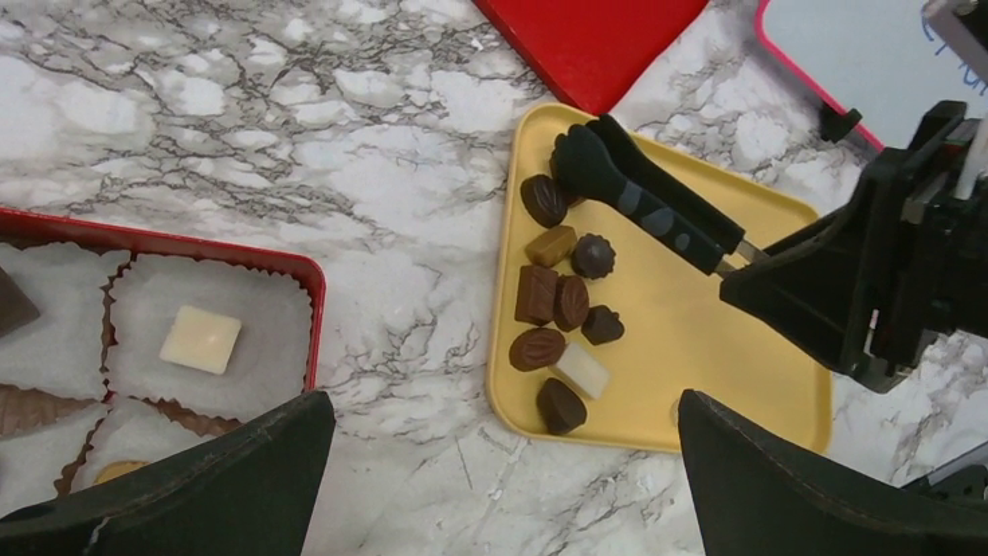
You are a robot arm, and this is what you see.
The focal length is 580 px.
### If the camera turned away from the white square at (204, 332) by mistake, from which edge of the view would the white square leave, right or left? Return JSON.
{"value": "left"}

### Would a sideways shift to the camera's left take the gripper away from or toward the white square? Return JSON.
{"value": "toward"}

